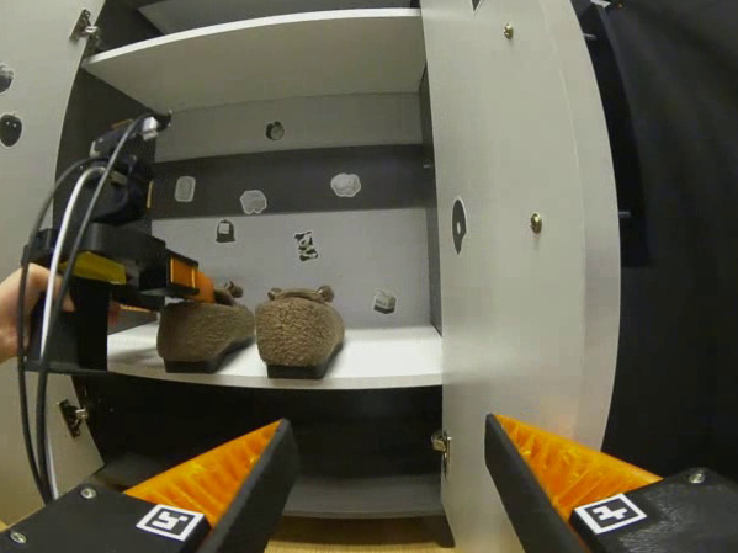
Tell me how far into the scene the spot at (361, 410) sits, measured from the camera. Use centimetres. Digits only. 64.1
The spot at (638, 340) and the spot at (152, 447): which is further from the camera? spot at (638, 340)
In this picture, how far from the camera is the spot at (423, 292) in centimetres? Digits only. 66.0
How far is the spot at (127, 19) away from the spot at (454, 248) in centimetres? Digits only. 70.6
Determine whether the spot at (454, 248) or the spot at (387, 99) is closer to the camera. spot at (454, 248)
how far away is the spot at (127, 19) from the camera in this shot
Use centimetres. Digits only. 44.6
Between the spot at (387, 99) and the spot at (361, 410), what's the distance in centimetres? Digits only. 62.1
